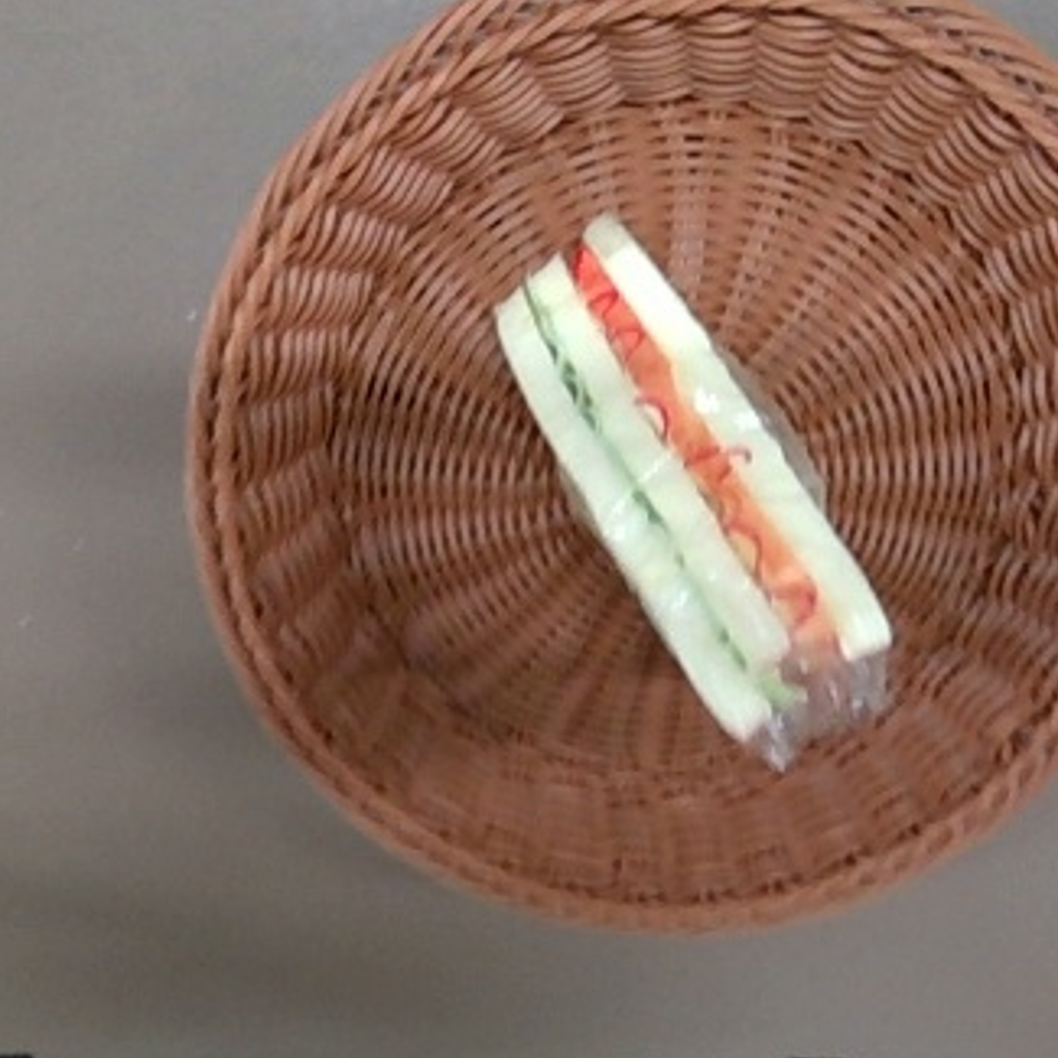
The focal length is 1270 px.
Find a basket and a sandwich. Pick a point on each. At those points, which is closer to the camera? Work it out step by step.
Basket: pixel (314, 525), depth ~ 40.7 cm
Sandwich: pixel (691, 486), depth ~ 32.8 cm
Comparison: 32.8 < 40.7
Answer: sandwich
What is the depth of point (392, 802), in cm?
41.1
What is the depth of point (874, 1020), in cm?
50.2
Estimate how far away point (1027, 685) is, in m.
0.400
